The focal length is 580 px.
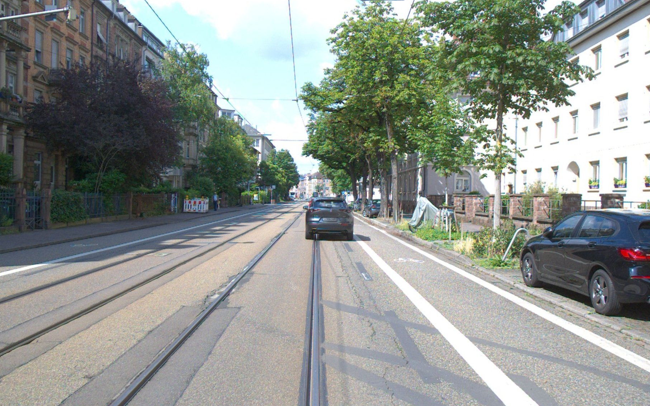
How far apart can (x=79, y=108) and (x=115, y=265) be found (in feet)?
67.3

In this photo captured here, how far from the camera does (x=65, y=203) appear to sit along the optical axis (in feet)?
82.8

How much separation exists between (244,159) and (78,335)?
2672 inches

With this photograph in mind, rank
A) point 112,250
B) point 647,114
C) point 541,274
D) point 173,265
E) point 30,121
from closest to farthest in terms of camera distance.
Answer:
point 541,274
point 173,265
point 112,250
point 647,114
point 30,121

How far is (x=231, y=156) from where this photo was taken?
73.1m

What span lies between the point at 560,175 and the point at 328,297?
3058 centimetres

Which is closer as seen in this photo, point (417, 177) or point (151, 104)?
point (151, 104)

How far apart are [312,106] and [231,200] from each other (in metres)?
36.6

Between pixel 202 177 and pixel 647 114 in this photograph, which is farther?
pixel 202 177

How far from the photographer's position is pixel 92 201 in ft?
96.1

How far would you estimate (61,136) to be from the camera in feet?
99.2

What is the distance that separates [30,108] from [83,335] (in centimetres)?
2855

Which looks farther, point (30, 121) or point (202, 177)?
point (202, 177)

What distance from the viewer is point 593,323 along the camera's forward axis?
7.70m

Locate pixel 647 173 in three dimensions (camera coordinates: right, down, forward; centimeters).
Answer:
(1476, -131, 2649)

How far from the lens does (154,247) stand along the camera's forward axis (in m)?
17.3

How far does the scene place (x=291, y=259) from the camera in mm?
14546

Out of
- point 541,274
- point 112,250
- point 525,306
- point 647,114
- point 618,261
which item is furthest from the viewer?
point 647,114

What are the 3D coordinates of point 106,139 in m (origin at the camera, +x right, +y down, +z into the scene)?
(-11.23, -3.12, 29.78)

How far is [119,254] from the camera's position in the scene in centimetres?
1512

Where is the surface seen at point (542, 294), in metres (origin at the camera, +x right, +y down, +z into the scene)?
(3.77, 1.50, 10.05)

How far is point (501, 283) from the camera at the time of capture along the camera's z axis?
36.9 feet

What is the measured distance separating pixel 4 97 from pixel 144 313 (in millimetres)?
24238
